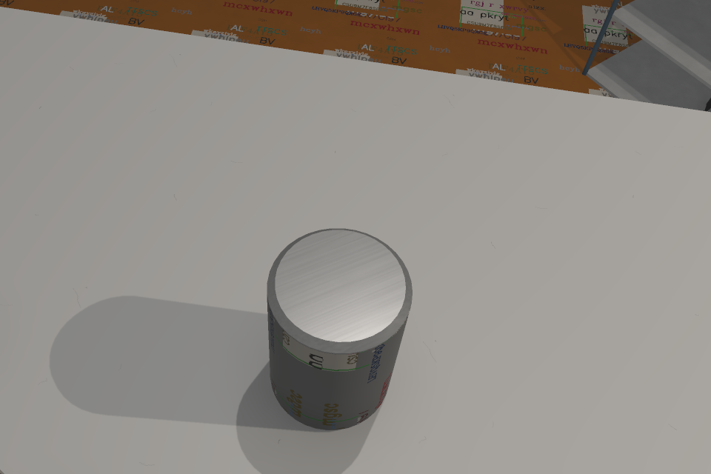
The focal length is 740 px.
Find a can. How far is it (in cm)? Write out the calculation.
Pixel: (335, 326)
Endpoints: (268, 329), (404, 329)
Size in pixels = 404 - 268 = 136 px
True size ≈ 6.9 cm
Depth = focal length * true size / size in pixels = 740 * 6.9 / 136 = 37.5 cm
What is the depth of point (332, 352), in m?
0.353
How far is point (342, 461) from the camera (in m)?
0.431
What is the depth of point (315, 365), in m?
0.368
